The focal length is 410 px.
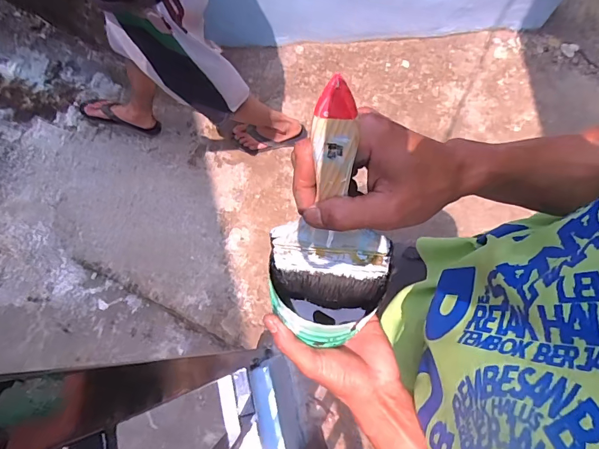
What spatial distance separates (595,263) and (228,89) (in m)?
0.95

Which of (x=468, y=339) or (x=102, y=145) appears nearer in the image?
(x=468, y=339)

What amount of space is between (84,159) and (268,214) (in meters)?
0.85

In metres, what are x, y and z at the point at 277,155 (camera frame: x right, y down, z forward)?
(-0.082, -0.259, 1.519)

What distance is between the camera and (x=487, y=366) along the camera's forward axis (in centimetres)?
28.8

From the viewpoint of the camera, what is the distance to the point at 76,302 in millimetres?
1561

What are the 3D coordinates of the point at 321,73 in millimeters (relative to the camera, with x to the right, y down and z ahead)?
(87, -602, 1615)

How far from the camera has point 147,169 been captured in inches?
62.61

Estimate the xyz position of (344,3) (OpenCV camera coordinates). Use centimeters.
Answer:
(16.5, -80.8, 148.2)

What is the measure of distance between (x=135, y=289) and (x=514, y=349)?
138.8cm

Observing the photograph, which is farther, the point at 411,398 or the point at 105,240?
the point at 105,240

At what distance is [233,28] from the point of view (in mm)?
1556

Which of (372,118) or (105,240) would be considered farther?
(105,240)

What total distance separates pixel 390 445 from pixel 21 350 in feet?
5.34

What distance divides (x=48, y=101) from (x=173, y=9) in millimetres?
1388

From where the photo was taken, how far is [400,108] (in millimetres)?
1569

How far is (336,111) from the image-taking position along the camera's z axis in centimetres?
22.4

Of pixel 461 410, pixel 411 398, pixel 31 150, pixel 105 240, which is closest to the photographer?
pixel 461 410

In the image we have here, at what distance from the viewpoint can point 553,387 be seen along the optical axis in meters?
0.24

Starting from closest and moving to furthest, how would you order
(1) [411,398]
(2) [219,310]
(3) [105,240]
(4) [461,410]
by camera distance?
1. (4) [461,410]
2. (1) [411,398]
3. (2) [219,310]
4. (3) [105,240]

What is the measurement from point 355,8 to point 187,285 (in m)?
1.18

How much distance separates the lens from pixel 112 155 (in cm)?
165.4

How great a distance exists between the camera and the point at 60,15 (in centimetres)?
185.8
